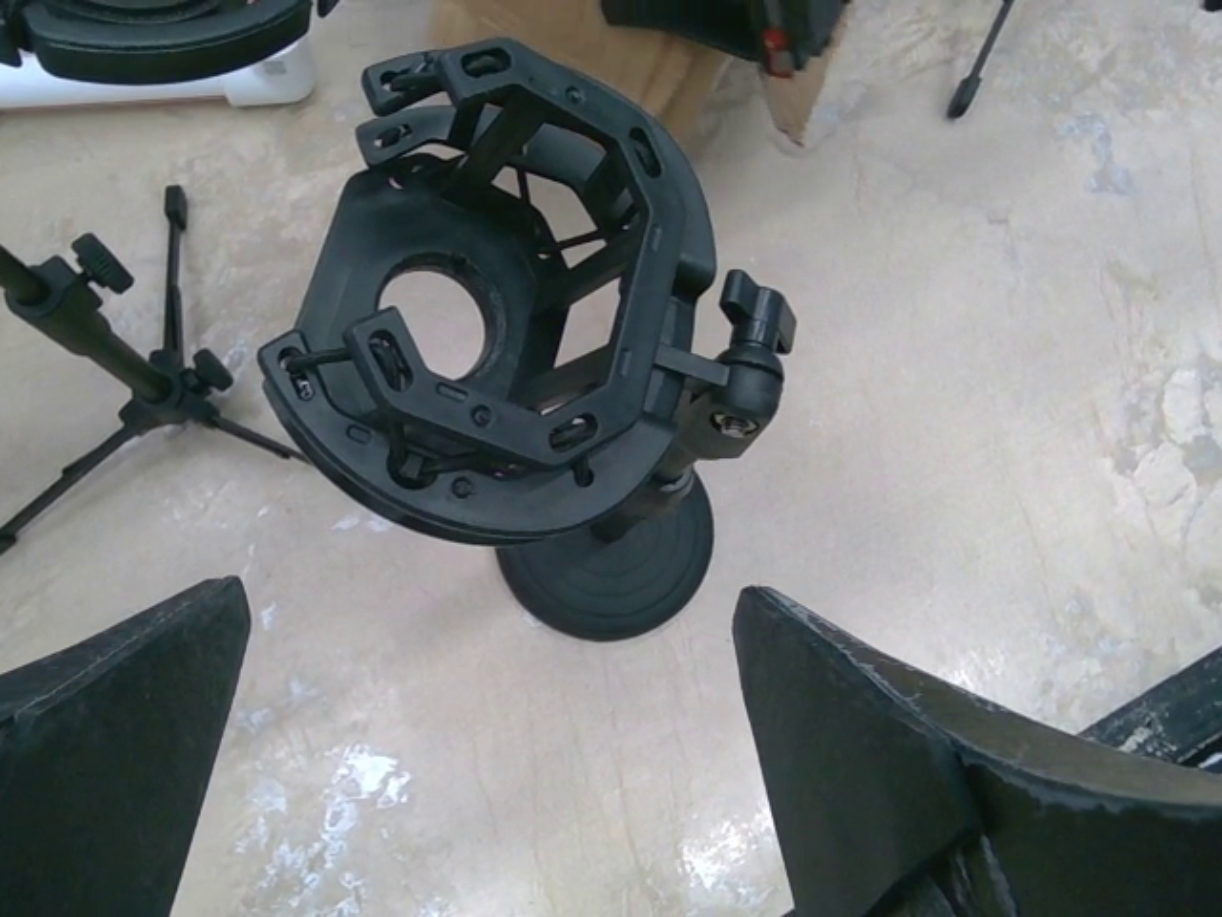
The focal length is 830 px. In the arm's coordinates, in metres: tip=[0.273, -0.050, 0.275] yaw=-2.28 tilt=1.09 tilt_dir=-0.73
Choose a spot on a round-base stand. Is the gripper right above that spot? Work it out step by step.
Round-base stand: at (600, 587)
Going straight down, the gripper lands at: (494, 643)
Offset right in the picture ≈ 0.052 m
Offset up in the picture ≈ 0.027 m
Picture right, in the arm's axes = (cos(yaw), sin(yaw)) = (cos(-2.28), sin(-2.28)) = (-0.651, -0.759)
Picture up, in the arm's axes = (-sin(yaw), cos(yaw)) = (0.759, -0.651)
Move = offset right * picture right + offset up * picture up = 0.052 * (-0.651, -0.759) + 0.027 * (0.759, -0.651) = (-0.013, -0.057) m
New position = tip + move = (0.273, -0.050) + (-0.013, -0.057) = (0.260, -0.107) m
Distance to move = sqrt((-0.013)^2 + (-0.057)^2) = 0.058 m
Lined up (within 0.02 m)? 0.058 >= 0.02, so no
